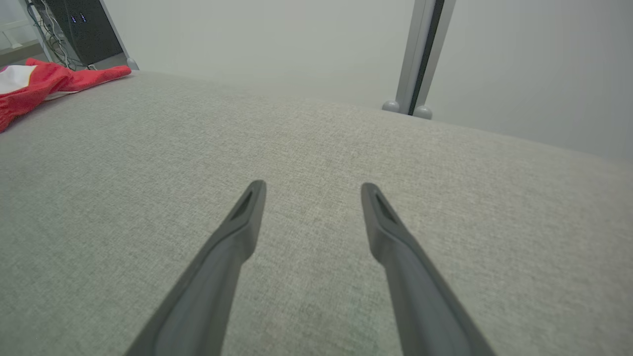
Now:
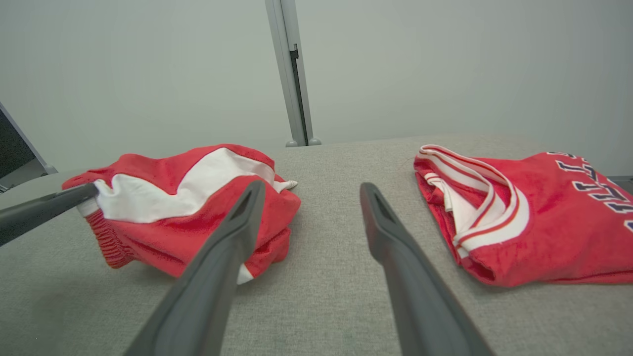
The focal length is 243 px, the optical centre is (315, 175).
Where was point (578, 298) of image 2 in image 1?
out of view
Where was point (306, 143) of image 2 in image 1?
[411, 110]
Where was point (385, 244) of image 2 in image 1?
on the gripper
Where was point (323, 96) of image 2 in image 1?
[465, 50]
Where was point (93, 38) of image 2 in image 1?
out of view
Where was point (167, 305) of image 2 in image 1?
on the gripper
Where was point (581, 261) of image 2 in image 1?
out of view
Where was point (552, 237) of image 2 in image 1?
out of view
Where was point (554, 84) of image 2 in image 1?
out of view
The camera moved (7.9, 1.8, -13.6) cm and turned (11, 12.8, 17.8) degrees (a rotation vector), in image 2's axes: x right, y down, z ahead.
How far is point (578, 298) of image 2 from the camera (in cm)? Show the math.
In image 1: out of view, so can't triangulate
Estimated depth ≈ 16.6 cm
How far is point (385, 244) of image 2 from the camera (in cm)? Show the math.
In image 1: it moves with the camera, so can't triangulate
Estimated depth ≈ 7.8 cm
